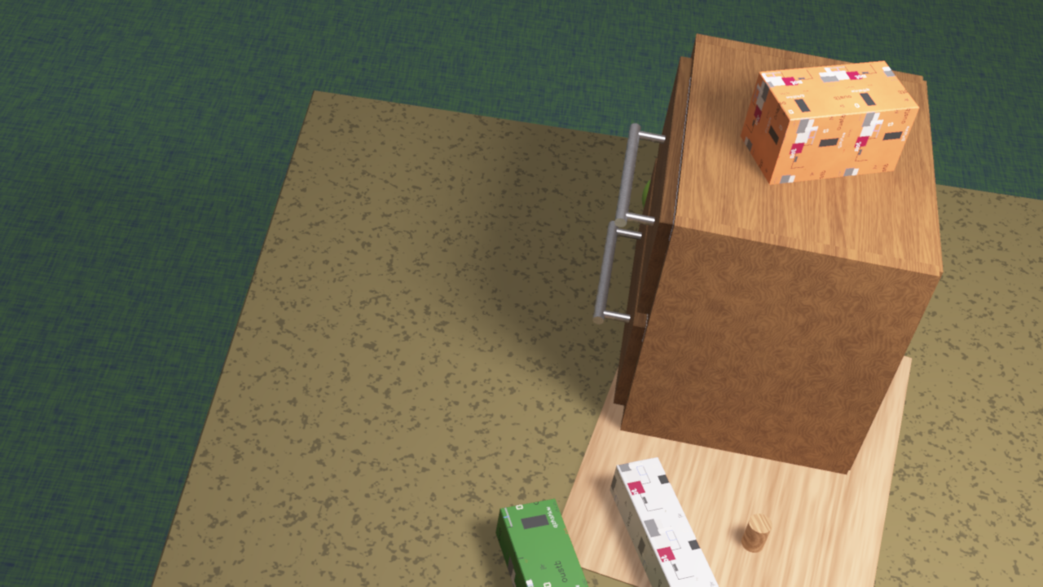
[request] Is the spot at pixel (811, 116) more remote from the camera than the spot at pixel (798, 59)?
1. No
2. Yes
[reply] 1
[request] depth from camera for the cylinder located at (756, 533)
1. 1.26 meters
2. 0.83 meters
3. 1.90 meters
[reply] 1
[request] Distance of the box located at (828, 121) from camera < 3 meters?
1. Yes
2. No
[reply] 1
